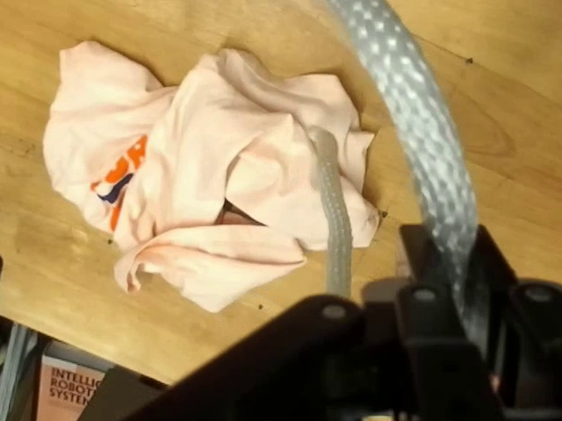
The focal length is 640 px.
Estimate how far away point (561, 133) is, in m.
0.518
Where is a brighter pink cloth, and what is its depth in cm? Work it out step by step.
Location: (206, 139)
Endpoints: (48, 171), (361, 188)
Span in pixels = sqrt((361 - 48)^2 + (188 - 171)^2) = 313 px
True span ≈ 27.1 cm
Distance from the camera = focal length * true span / span in pixels = 640 * 27.1 / 313 = 55.4 cm
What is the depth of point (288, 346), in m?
0.109
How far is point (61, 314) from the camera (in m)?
0.676
